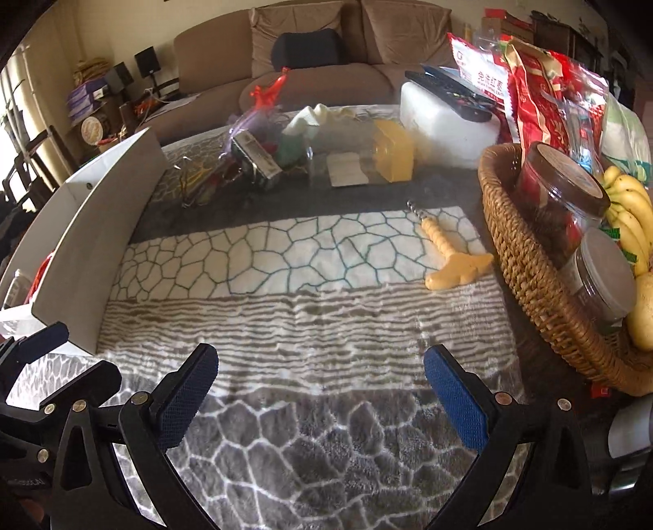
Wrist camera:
- How distant is the spot at (x=498, y=274) from the spot at (x=271, y=193) (centimetres)?
- 27.5 centimeters
- Next, the distance between the spot at (x=145, y=420) and the spot at (x=425, y=452). I need it in centimetres.
- 15.9 centimeters
- Camera distance of the spot at (x=271, y=193) (centimetres)?
- 30.3 centimeters
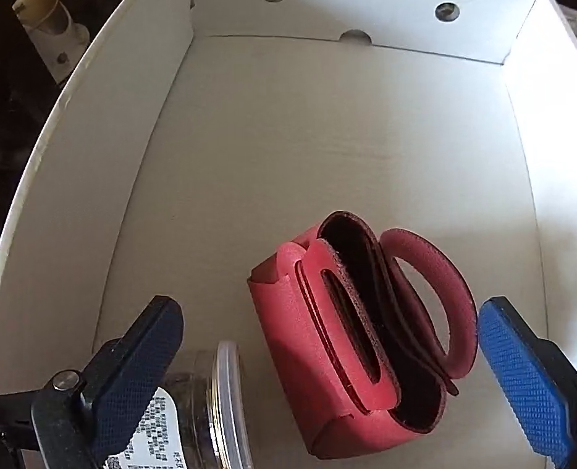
- How distant is the spot at (x=270, y=229) from the spot at (x=498, y=426) (centimetres)?
- 20.0 centimeters
- Next, the distance between the spot at (x=474, y=259) and the spot at (x=467, y=144). I need it in centimetres.
- 9.5 centimeters
- Camera distance of the spot at (x=137, y=96) (centimetres)?
- 24.3 centimeters
